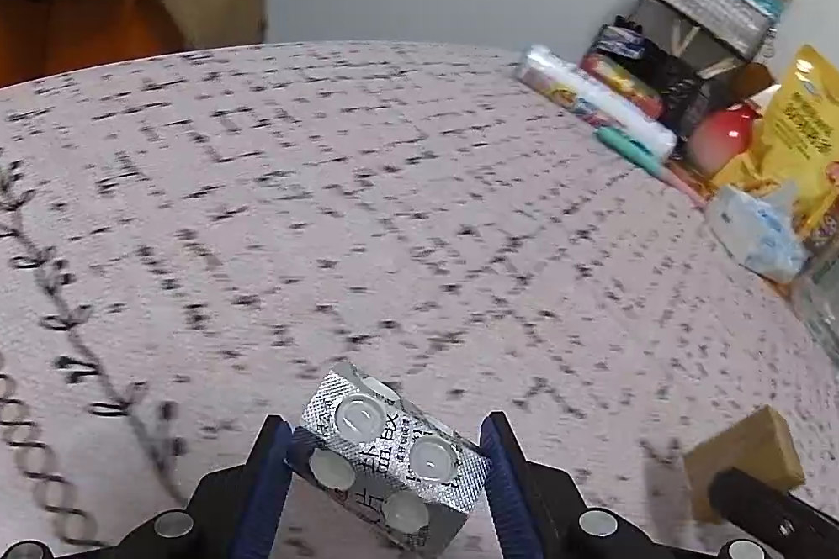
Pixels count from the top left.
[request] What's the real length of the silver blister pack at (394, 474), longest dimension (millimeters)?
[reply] 42 mm
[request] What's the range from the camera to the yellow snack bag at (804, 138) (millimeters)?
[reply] 514 mm
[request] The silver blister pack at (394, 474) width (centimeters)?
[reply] 2.8 cm
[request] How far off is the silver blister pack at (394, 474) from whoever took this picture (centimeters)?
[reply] 10.2 cm
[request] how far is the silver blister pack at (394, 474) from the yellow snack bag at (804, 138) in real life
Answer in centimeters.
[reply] 76.1 cm
